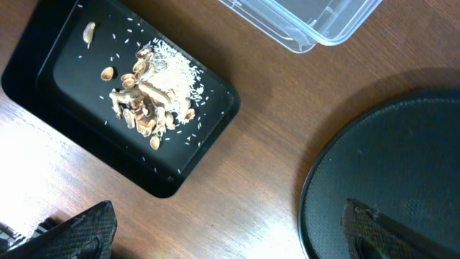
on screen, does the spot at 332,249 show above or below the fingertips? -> below
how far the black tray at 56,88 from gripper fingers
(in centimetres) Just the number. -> 36.3
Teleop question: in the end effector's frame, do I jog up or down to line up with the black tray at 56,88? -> down
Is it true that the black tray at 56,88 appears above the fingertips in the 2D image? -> yes
